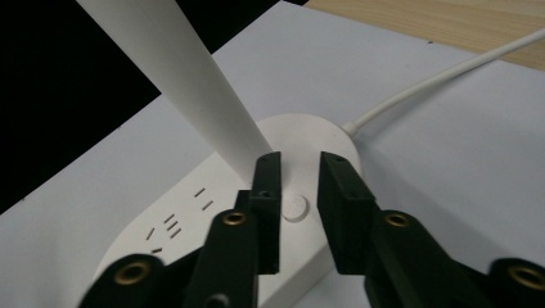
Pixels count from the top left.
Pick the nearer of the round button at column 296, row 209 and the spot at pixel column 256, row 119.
round button at column 296, row 209
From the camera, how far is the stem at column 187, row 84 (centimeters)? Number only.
9.5
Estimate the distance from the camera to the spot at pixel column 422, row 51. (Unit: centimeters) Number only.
21.5
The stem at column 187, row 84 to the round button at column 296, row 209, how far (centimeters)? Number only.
8.1
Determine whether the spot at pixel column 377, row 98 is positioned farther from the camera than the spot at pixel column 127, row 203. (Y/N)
N
